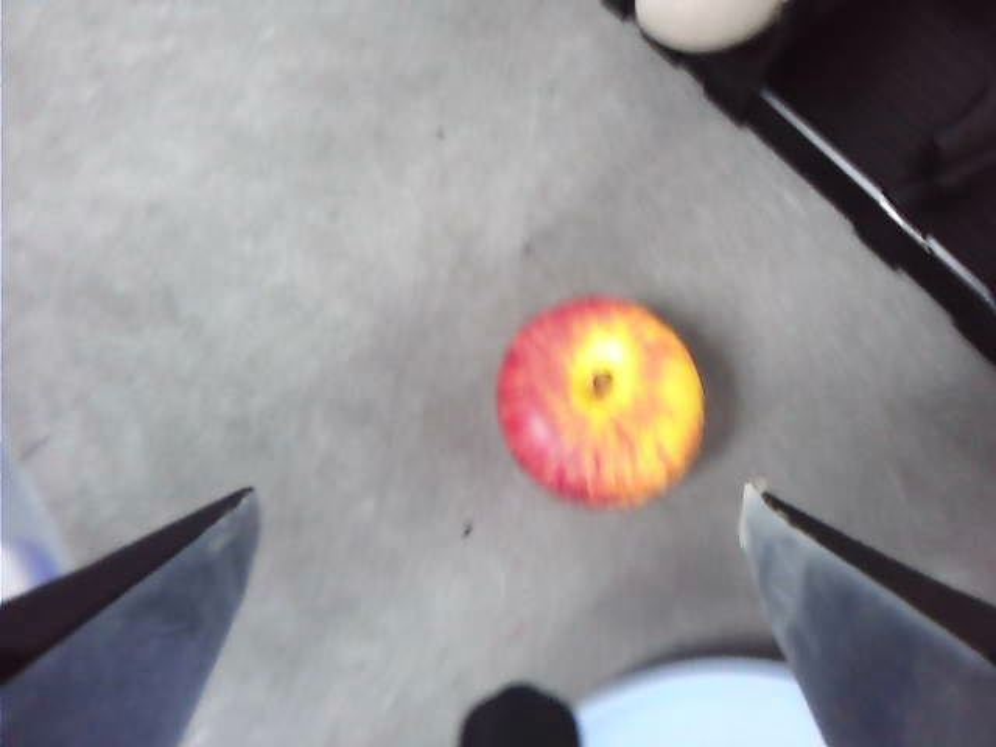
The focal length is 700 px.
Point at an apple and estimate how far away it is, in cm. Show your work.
Pixel: (599, 385)
Edges: (599, 298), (599, 506)
Span in the image = 506 - 298 = 208 px
Physical span ~ 7.0 cm
Depth = focal length * physical span / span in the image = 700 * 7.0 / 208 = 23.6 cm
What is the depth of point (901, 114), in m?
0.285
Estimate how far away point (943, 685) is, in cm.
8.3
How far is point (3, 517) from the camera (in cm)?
32.6
